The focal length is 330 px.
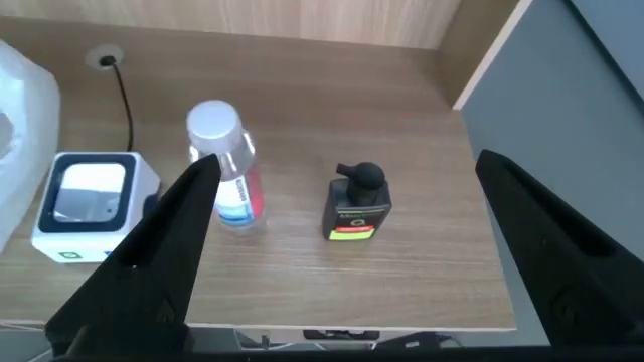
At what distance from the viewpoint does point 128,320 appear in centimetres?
6.2

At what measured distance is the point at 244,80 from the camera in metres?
0.529

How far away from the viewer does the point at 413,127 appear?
1.713 ft

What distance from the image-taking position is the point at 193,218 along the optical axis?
9.4 cm

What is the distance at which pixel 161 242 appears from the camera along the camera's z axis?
7.9cm

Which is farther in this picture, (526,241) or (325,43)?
(325,43)

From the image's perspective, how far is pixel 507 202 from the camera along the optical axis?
99mm

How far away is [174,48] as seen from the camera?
547 millimetres

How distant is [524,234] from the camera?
0.297ft

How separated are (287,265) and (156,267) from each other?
1.098 feet

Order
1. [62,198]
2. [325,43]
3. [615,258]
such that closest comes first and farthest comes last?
[615,258]
[62,198]
[325,43]

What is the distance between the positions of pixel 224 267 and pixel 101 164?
0.601 feet

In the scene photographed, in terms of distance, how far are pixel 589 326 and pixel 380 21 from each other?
56.1 centimetres

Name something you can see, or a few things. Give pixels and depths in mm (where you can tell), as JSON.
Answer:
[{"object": "water bottle", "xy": [229, 165]}, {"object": "pump bottle", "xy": [354, 205], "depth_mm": 333}]

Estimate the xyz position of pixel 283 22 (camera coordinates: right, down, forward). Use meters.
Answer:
(-0.064, -0.263, 0.548)

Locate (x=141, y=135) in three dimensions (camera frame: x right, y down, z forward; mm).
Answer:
(-256, -63, 464)

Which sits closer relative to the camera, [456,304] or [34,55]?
[456,304]
